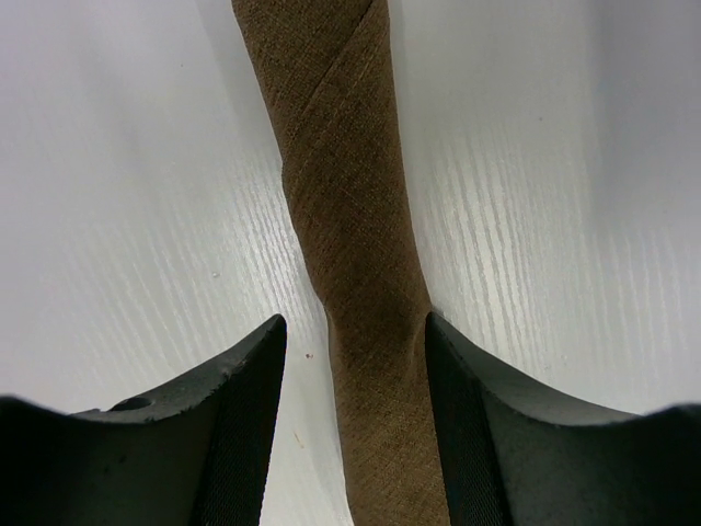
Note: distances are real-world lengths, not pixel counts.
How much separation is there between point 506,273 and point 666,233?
0.063 metres

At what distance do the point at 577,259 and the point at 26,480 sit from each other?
0.586 ft

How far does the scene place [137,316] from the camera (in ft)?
0.612

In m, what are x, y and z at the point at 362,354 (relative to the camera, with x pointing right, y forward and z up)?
(0.002, 0.151, -0.031)

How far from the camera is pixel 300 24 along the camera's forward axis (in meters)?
0.119

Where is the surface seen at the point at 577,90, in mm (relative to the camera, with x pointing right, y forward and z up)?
(78, 150, 62)

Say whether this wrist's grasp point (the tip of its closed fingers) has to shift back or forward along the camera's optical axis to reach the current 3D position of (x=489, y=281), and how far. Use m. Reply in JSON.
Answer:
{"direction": "forward", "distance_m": 0.026}

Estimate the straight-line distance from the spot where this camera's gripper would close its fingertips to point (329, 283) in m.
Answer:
0.016

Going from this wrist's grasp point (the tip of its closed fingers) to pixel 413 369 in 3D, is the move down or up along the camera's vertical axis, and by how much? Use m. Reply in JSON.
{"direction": "down", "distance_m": 0.019}

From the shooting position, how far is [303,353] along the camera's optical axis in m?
0.189

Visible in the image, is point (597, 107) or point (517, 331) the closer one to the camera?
point (597, 107)

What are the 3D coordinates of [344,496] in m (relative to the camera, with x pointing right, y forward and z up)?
(-0.006, 0.216, -0.117)

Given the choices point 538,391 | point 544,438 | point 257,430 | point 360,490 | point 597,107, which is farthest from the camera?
point 360,490

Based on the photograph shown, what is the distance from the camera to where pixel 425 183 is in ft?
0.536

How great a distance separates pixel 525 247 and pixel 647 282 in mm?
53

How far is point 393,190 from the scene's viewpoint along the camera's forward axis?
0.139 metres

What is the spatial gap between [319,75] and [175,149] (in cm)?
7.1

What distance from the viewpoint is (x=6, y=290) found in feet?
0.608

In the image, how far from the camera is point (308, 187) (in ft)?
0.438

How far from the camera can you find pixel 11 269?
7.16 inches

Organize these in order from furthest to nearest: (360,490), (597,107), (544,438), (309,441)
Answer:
(309,441), (360,490), (597,107), (544,438)

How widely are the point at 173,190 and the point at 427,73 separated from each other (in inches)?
4.16

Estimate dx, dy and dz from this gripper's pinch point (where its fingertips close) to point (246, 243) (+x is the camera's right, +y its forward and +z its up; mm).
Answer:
(-43, 25, 27)

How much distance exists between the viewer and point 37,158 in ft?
0.545

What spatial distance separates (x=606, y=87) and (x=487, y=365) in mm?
116

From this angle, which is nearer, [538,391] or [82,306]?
[538,391]

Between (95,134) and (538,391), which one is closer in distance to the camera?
(538,391)
